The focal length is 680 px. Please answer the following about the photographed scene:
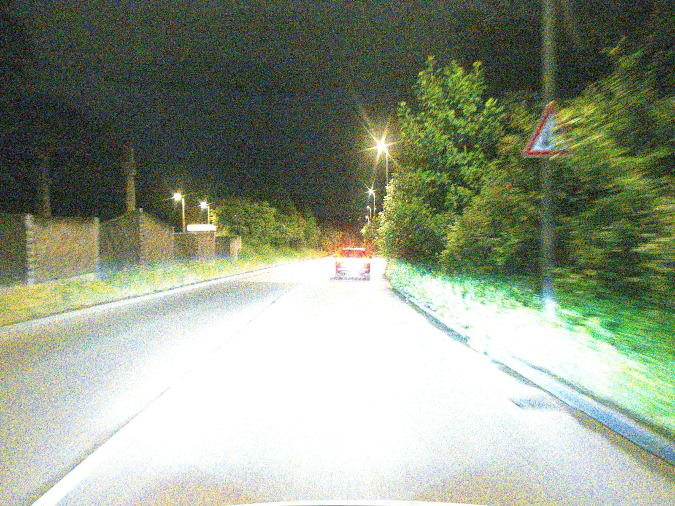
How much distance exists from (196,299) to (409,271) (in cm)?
726

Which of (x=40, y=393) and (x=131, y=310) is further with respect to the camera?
(x=131, y=310)

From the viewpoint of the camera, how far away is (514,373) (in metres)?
8.53

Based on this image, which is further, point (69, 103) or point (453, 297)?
point (69, 103)

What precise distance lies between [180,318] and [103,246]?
6411 millimetres

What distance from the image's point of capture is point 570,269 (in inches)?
424

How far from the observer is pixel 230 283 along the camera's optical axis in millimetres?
29110

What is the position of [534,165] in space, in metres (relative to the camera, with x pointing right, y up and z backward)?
(3.48, 1.47, -12.07)

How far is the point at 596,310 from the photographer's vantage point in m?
8.78

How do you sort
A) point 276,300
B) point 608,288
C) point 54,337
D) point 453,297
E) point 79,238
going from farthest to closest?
point 276,300
point 79,238
point 453,297
point 54,337
point 608,288

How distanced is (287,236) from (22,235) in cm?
4941

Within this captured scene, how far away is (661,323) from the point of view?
6774 mm

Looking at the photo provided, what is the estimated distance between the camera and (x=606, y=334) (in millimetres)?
7849

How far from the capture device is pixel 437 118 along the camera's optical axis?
19.6 meters

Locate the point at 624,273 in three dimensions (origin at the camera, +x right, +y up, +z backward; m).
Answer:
(3.66, -0.25, -8.73)

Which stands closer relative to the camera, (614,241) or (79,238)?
(614,241)

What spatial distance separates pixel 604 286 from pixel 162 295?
15666 millimetres

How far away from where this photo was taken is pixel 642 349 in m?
7.48

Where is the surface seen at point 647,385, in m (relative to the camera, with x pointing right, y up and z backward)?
(2.60, -1.06, -5.76)

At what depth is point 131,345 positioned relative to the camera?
35.0ft

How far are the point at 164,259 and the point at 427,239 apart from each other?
37.3 feet

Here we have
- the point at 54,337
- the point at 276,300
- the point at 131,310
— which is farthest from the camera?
the point at 276,300

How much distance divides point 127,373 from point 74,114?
74787 millimetres
